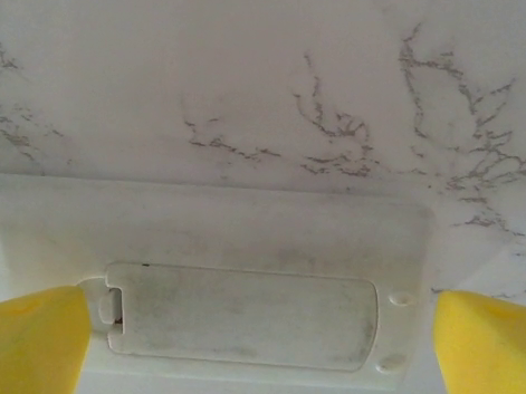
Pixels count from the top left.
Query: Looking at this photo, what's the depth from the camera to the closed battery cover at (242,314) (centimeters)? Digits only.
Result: 10
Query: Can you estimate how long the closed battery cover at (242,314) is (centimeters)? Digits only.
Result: 6
